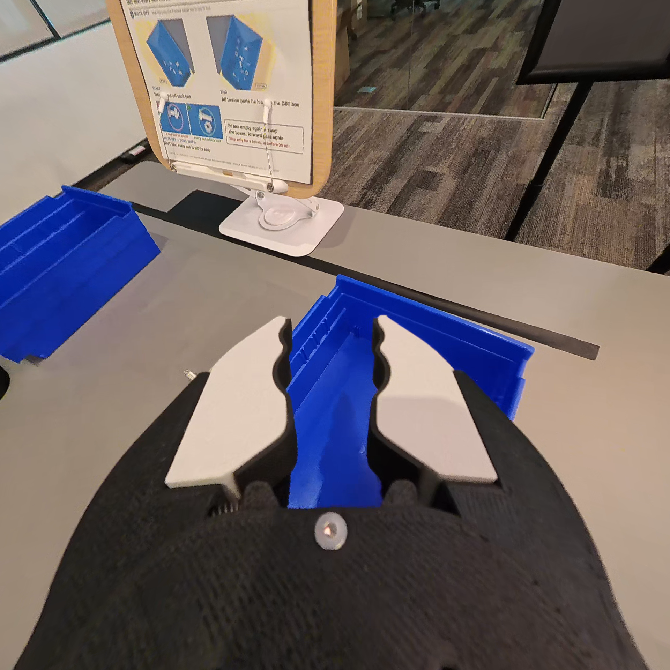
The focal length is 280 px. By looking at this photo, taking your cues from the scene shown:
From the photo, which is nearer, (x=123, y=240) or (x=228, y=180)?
(x=228, y=180)

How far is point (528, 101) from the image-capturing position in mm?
2180

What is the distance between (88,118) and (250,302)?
3108 millimetres

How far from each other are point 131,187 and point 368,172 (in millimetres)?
1604

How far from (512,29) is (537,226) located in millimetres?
3379

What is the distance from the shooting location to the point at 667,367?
329mm

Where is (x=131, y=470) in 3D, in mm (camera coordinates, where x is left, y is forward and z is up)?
(46, 64, -31)

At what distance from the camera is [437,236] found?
49.3 centimetres

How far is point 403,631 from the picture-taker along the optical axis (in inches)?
1.56

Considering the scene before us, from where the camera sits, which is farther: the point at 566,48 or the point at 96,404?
the point at 566,48

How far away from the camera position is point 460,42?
309.6 centimetres

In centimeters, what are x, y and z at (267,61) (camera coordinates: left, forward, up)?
(7.6, 31.7, 30.8)

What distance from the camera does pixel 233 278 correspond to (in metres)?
0.502

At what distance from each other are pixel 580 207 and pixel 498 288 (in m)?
1.609

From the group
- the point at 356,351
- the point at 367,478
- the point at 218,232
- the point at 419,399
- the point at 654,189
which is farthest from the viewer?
the point at 654,189

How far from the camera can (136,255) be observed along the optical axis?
524 millimetres

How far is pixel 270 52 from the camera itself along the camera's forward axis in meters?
0.310
